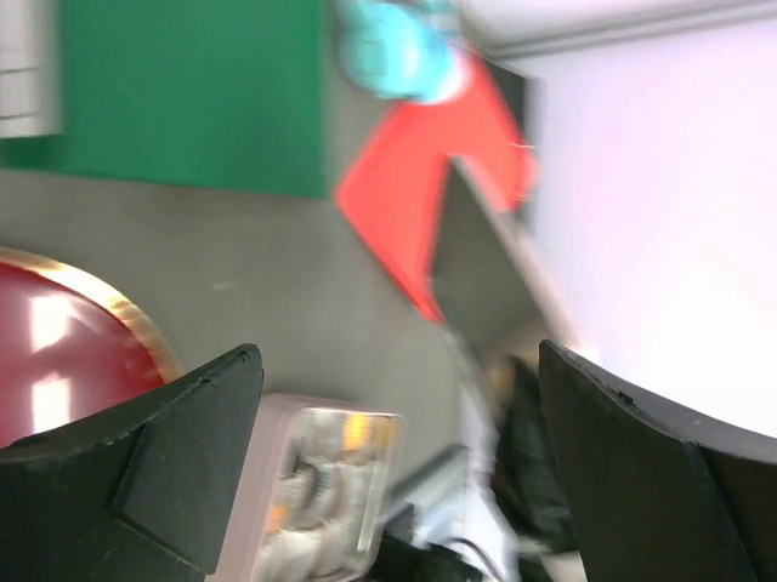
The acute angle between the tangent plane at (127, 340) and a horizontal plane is 46 degrees.
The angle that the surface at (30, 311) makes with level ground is 5 degrees.
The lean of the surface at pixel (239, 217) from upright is 90 degrees.
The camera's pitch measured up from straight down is 56 degrees.
